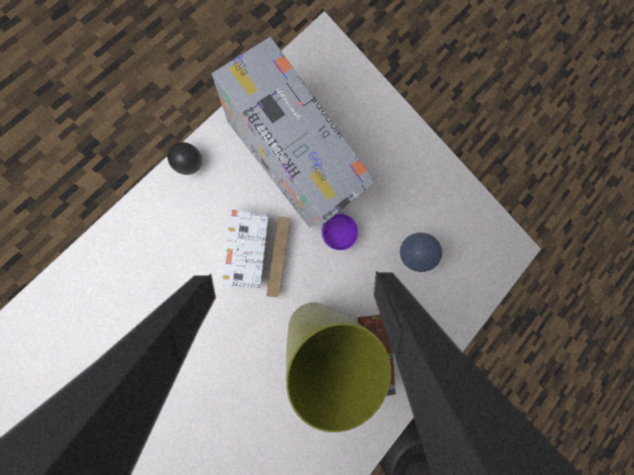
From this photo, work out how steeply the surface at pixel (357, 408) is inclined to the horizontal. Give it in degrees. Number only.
87
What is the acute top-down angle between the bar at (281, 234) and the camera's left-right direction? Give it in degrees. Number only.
82
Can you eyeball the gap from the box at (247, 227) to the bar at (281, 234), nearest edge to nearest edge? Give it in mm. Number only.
10
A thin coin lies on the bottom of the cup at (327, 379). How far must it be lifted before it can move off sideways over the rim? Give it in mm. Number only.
140
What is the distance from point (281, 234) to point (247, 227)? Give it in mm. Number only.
47
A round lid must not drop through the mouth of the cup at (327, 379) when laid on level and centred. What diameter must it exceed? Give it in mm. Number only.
93
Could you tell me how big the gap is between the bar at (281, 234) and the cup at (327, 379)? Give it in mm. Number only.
31
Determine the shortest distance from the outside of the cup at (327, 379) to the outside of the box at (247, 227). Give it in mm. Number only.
57
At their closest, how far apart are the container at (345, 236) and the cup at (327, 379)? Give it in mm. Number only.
75
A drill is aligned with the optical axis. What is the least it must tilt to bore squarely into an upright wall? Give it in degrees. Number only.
79
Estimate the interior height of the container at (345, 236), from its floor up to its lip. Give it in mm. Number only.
16
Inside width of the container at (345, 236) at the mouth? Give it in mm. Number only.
48
